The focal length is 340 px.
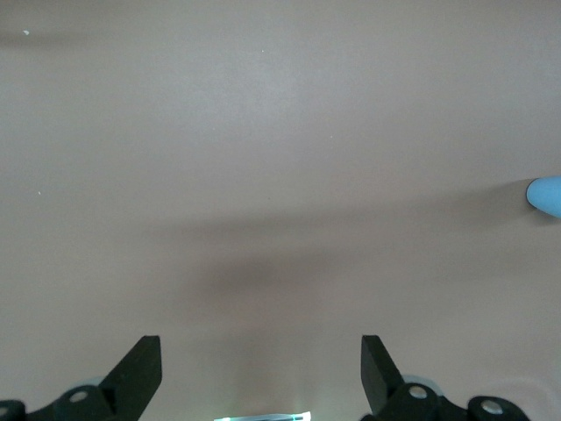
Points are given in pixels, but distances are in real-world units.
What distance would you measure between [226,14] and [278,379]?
2.177ft

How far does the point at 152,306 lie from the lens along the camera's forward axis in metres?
0.626

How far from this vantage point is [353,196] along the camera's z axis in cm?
59.8

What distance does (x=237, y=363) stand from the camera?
668mm

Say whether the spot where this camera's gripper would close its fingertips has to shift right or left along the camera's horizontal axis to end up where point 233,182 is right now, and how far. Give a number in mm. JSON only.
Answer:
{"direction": "left", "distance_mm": 74}

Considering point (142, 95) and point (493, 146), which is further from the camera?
point (493, 146)

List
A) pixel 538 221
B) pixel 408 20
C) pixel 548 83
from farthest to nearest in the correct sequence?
1. pixel 538 221
2. pixel 548 83
3. pixel 408 20

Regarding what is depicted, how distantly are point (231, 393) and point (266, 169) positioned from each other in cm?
45.8

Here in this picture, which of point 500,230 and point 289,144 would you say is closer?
point 289,144

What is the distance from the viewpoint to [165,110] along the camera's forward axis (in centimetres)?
54.4

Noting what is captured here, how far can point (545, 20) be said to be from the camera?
543 mm

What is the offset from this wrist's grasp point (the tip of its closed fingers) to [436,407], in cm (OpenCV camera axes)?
(5.5, -0.6, -6.6)

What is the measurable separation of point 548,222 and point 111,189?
79.1 centimetres

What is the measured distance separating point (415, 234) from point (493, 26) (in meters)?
0.360

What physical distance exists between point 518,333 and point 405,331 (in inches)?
9.48

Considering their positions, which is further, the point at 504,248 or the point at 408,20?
the point at 504,248

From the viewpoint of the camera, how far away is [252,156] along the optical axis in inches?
22.45

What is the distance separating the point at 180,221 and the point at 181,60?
0.260 m

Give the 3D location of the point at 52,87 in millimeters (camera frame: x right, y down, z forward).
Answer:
(-361, -198, 526)

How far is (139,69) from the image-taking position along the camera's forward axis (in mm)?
527

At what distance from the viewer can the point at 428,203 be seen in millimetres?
608

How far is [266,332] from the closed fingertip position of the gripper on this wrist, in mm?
518

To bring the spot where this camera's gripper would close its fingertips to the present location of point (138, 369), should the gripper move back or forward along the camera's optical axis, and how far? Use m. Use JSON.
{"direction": "back", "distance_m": 0.035}

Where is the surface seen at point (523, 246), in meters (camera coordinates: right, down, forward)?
(0.458, 0.060, 0.641)

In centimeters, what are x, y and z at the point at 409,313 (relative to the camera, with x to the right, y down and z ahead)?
(24.7, 19.4, 66.1)

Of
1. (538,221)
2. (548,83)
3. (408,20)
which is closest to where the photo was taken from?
(408,20)

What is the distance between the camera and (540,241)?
641mm
